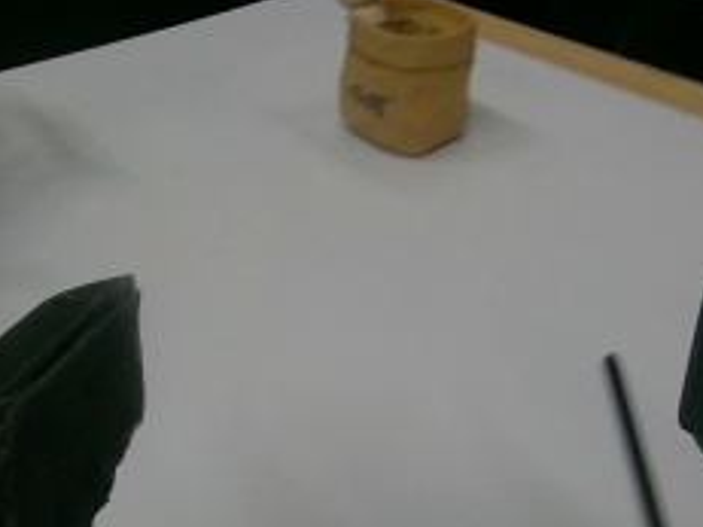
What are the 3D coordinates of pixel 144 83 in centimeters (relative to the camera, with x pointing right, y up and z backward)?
(-15.9, 13.7, -50.7)

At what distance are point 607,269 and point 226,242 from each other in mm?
194

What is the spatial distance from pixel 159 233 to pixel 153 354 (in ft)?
0.30

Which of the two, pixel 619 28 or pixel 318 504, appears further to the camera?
pixel 619 28

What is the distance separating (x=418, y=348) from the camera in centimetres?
28.7

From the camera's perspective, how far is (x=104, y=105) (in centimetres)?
48.1

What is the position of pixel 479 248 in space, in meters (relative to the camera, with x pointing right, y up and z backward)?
(0.065, 0.008, -0.340)

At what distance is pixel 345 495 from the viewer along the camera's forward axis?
0.766 ft

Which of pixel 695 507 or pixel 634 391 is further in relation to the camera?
pixel 634 391

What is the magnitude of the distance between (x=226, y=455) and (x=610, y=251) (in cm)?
21.4

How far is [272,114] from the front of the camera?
1.520 feet

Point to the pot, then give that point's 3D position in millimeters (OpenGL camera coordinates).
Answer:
(403, 74), at (29, 107, -379)

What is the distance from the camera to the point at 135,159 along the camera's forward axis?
41.9 centimetres

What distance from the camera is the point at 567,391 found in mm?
267

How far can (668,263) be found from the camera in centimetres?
32.8

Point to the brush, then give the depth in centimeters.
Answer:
[649,501], 22.7 centimeters

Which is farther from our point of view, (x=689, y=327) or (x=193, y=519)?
(x=689, y=327)

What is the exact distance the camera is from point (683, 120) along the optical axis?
441mm

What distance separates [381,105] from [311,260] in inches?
4.62
